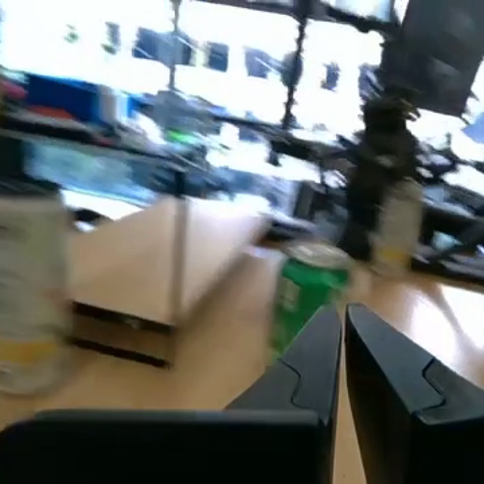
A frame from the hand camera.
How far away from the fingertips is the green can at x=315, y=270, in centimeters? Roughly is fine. ~24 centimeters.
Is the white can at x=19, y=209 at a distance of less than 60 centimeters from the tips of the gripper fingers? Yes.
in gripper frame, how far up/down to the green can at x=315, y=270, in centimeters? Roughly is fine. Down 8 centimeters.
